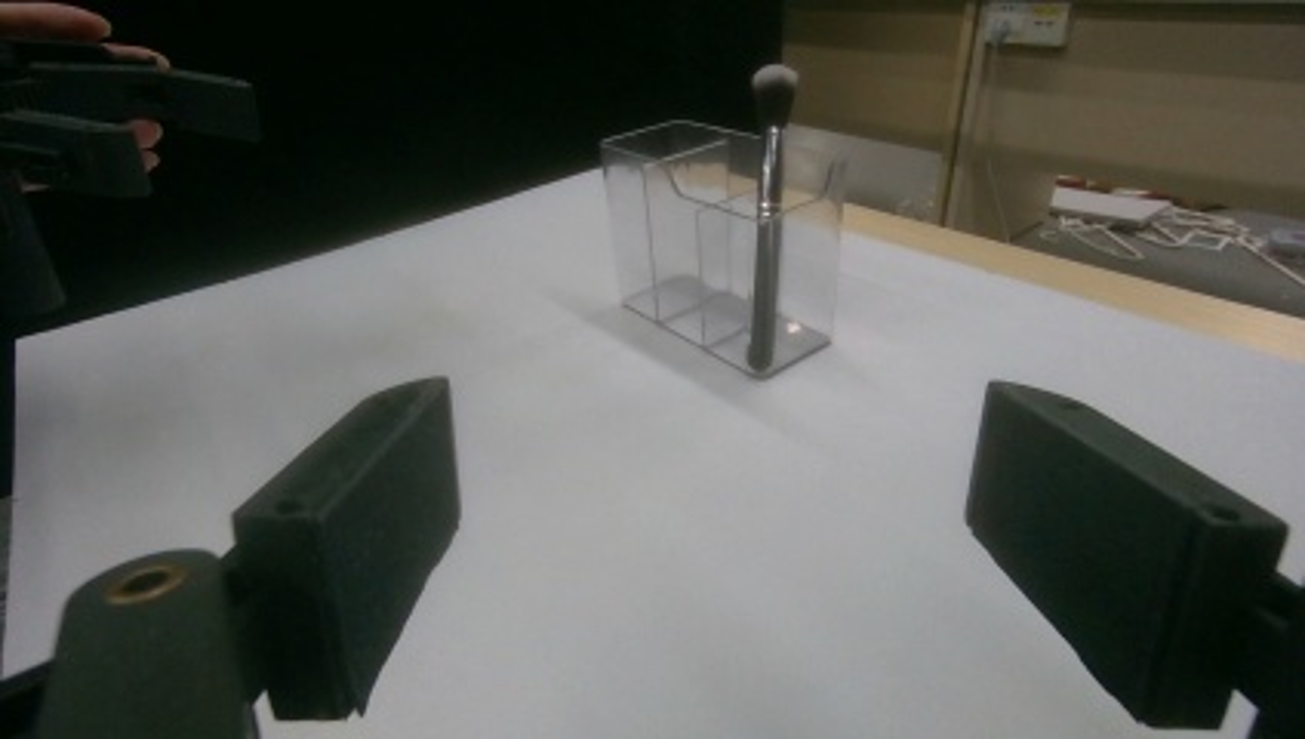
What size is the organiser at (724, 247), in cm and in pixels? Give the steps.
Physical size ≈ 12.1 cm
Edges: (711, 349), (725, 131)
Apparent size = sqrt((725 - 711)^2 + (349 - 131)^2) = 218 px
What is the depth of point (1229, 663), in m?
0.061
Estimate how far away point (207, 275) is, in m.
0.663
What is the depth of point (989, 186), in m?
1.618
